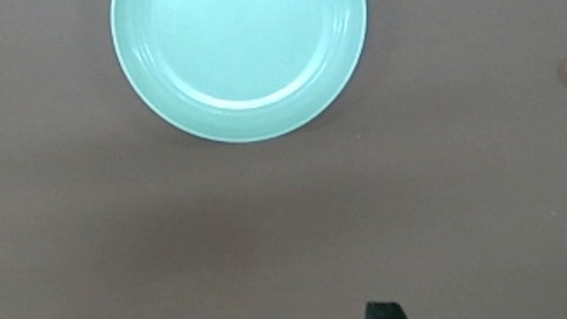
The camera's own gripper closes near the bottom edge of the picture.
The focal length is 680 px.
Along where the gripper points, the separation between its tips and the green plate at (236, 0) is 38.3cm.
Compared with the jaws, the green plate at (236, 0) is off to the right.
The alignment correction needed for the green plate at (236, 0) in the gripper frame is 3.1cm to the right and 7.7cm up.
